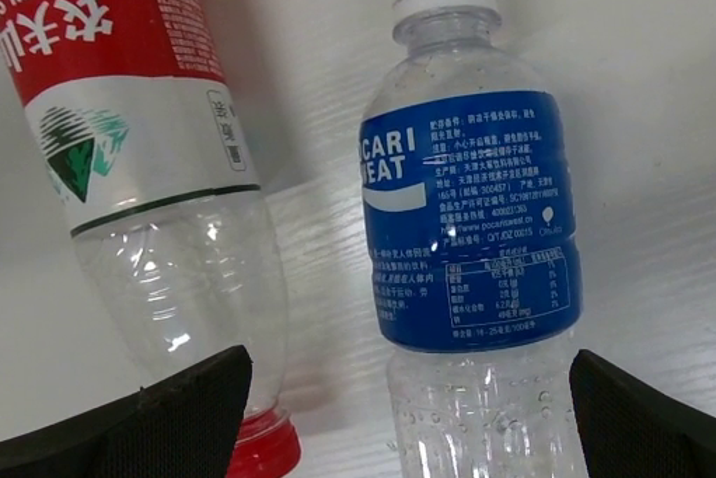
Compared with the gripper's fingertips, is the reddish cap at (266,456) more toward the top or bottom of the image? bottom
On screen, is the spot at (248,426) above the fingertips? no
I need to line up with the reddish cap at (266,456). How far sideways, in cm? 5.3 centimetres left
